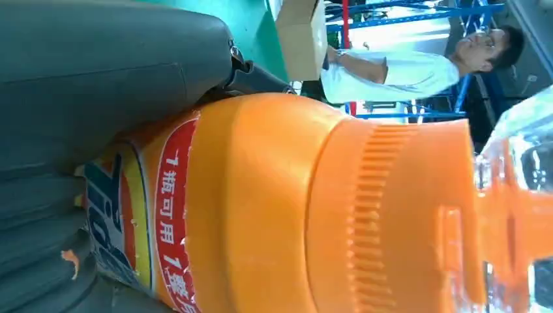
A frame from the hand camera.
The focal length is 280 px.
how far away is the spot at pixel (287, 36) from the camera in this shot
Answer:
84.1 centimetres.
